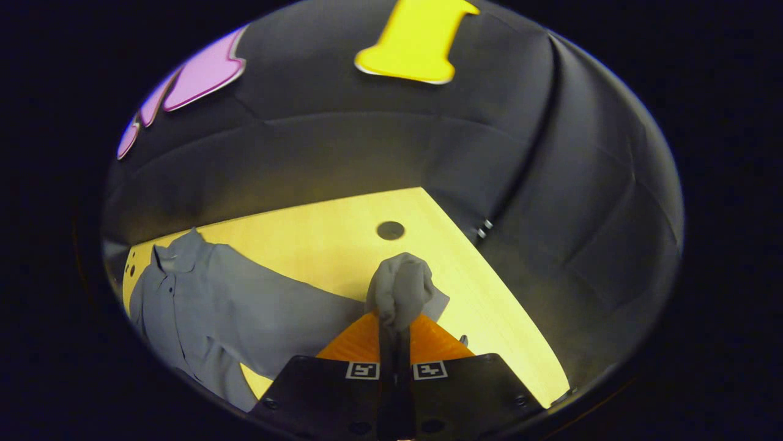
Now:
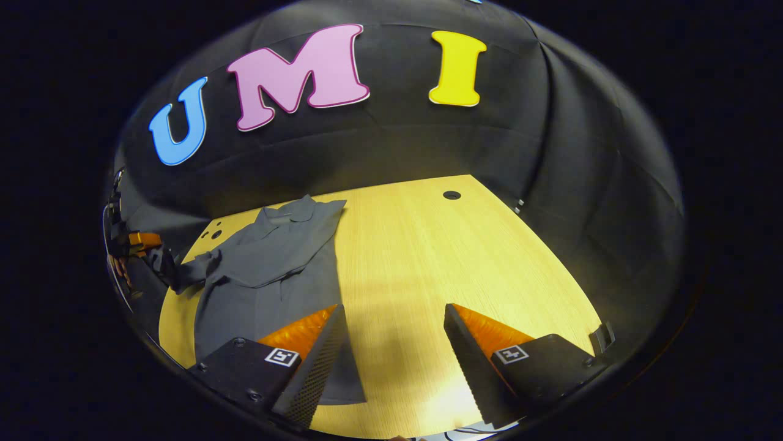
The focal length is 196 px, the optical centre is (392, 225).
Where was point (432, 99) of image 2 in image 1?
[362, 67]
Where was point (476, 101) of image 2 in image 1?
[446, 77]
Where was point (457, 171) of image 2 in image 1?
[405, 183]
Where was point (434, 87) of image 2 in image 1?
[368, 47]
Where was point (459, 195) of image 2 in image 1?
[399, 232]
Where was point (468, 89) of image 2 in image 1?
[436, 57]
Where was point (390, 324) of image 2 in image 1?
out of view
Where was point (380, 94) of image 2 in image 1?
[267, 64]
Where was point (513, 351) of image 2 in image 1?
on the gripper
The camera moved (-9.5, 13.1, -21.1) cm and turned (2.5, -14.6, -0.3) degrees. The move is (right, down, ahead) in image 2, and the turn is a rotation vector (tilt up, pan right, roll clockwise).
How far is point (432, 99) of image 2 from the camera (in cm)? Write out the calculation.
In image 1: (362, 67)
Lens distortion: too large to triangulate
Depth ≈ 40.4 cm
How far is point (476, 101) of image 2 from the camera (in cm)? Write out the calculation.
In image 1: (446, 77)
Lens distortion: too large to triangulate
Depth ≈ 41.1 cm
